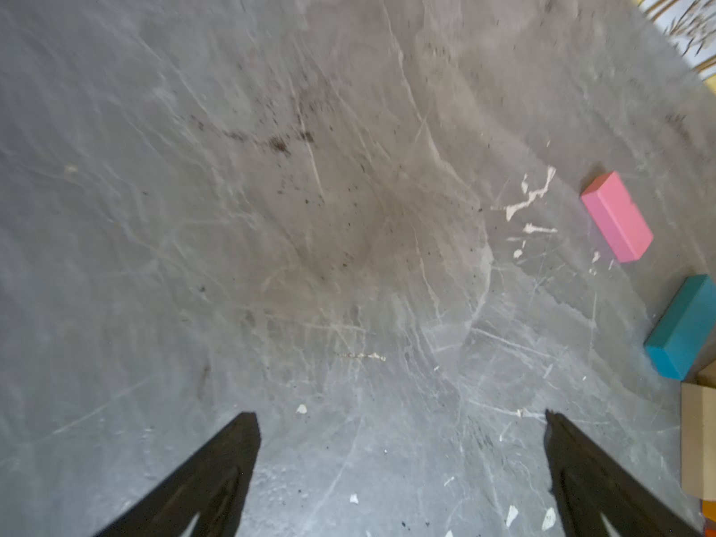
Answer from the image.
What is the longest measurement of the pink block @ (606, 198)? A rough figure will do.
About 6 cm.
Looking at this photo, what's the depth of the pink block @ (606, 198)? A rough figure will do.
About 22 cm.
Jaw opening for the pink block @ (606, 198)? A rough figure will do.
About 3 cm.
